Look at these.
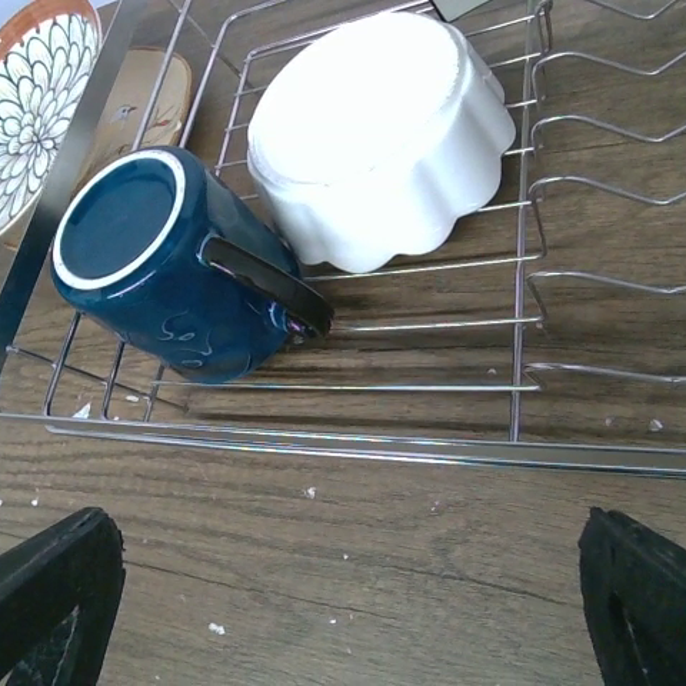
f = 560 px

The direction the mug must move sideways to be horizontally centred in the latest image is right.
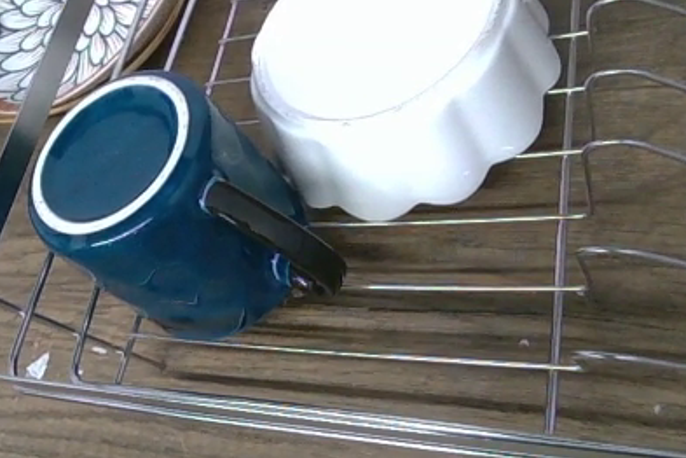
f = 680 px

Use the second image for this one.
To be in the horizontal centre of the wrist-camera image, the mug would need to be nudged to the right.
